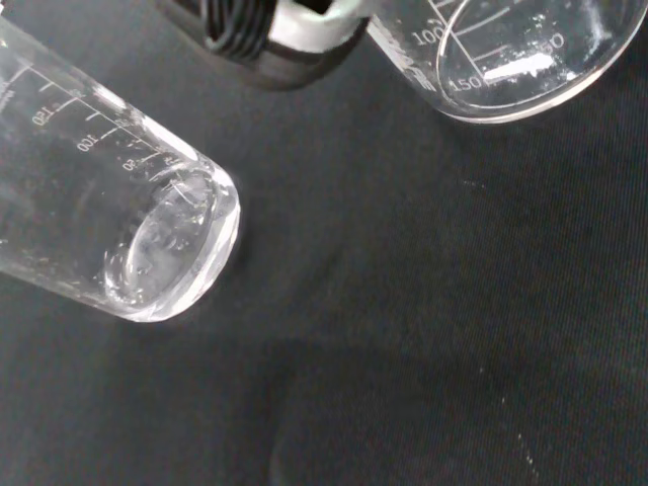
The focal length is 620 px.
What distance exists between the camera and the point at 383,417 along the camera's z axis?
0.15m

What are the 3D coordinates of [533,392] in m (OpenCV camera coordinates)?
(0.042, 0.031, 0.128)

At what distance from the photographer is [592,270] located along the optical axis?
131 millimetres

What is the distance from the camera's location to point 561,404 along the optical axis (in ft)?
0.41

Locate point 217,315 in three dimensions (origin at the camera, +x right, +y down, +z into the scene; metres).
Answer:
(-0.035, 0.023, 0.197)

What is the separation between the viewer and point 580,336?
0.13m

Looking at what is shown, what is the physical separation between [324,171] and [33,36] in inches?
14.01

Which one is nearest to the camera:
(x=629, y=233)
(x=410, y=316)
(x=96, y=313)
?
(x=629, y=233)

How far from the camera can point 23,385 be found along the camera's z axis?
9.79 inches

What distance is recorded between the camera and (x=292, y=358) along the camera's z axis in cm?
17.1

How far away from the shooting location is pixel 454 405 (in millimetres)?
137

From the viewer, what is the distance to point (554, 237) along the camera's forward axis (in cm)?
14.0

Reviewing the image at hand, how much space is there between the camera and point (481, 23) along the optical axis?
0.433 feet

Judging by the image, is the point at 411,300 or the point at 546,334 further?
the point at 411,300

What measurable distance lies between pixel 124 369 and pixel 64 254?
2.14 inches

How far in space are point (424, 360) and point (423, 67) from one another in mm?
69

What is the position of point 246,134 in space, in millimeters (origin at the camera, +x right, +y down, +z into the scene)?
(-30, -41, 232)

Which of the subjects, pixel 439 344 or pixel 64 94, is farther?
pixel 64 94

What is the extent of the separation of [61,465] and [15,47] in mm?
136

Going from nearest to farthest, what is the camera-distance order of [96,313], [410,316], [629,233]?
[629,233]
[410,316]
[96,313]

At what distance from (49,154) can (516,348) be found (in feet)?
0.41

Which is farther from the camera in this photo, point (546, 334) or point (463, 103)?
point (463, 103)

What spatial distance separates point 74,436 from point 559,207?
173 mm
